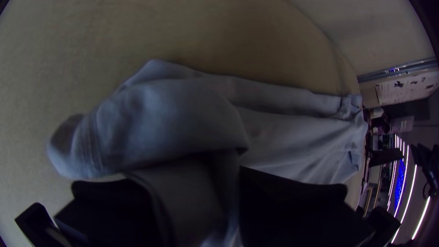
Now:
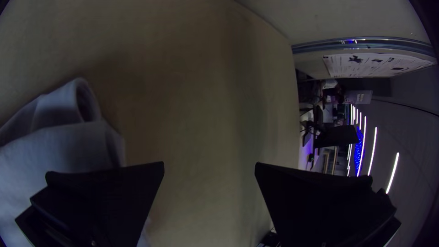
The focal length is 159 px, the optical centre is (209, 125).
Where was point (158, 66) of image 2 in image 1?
[328, 81]
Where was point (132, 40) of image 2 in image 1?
[319, 64]
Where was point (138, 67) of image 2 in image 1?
[324, 79]
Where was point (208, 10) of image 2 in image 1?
[330, 52]
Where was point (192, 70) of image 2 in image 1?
[335, 88]
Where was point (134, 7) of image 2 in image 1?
[313, 43]
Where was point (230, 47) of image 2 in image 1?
[341, 77]
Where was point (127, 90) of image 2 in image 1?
[324, 90]
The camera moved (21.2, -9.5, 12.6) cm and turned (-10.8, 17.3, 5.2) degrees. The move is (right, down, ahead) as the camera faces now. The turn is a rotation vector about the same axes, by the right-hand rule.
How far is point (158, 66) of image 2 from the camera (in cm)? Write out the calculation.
Same point in image 1: (328, 81)
Lens distortion: too large to triangulate
Depth ~ 16.5 cm
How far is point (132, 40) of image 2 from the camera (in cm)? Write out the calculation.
Same point in image 1: (319, 64)
Lens distortion: too large to triangulate
Depth ~ 14.0 cm
